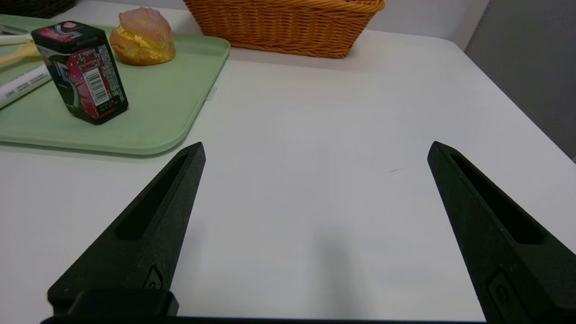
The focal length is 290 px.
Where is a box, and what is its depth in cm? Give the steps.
Pixel: (83, 72)
Edges: (54, 83), (113, 55)
Span in the image = sqrt((113 - 54)^2 + (83 - 55)^2) = 65 px
True span ≈ 5.7 cm
Distance from the camera = focal length * true span / span in the image = 290 * 5.7 / 65 = 25.4 cm
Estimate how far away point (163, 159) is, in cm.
25.1
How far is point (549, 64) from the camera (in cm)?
60.2
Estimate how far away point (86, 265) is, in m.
0.064
